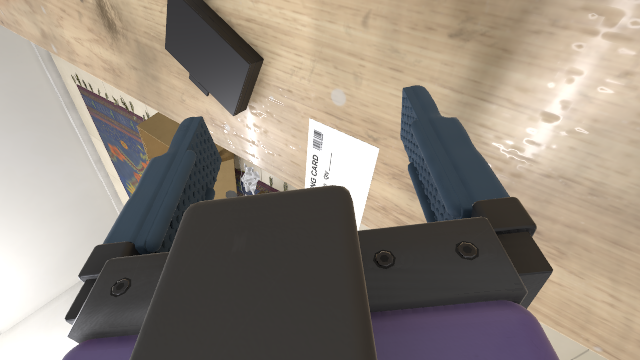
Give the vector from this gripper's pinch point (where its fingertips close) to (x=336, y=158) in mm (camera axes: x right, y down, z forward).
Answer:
(24, 5, 155)

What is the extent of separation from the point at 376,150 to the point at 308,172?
95mm

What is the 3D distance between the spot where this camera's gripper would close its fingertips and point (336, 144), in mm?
147

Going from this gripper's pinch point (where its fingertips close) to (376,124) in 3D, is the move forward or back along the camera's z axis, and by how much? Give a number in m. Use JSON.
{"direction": "forward", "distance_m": 0.108}

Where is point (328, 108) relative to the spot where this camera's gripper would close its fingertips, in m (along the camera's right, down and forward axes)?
(0.015, -0.038, 0.129)

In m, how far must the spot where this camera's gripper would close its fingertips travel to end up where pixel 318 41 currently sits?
0.131

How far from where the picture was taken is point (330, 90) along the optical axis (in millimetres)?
273

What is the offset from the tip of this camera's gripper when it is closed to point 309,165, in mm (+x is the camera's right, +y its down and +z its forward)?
(-4, 11, 184)

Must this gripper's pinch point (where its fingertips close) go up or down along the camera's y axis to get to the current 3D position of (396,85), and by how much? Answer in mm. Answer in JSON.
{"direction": "up", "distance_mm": 44}

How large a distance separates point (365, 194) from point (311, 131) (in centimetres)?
8.3

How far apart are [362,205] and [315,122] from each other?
98 mm

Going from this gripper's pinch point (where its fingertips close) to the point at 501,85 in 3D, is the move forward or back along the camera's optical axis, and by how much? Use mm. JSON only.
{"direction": "forward", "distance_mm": 40}

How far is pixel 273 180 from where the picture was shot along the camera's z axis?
1961 mm

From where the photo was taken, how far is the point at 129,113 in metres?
2.675

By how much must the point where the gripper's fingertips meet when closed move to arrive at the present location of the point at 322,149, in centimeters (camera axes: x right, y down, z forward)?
(1.0, -0.4, 16.0)

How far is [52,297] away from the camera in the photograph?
13.569 feet

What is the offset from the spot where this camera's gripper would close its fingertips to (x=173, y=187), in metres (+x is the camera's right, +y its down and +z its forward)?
(-0.046, 0.029, -0.042)

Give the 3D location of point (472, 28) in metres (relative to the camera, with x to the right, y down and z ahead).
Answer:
(0.092, -0.092, 0.189)

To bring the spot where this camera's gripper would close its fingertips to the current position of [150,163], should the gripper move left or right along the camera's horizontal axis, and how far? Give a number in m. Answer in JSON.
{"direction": "left", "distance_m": 0.060}

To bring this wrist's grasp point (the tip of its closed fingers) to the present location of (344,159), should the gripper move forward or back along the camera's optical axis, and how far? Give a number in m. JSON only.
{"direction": "forward", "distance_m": 0.149}
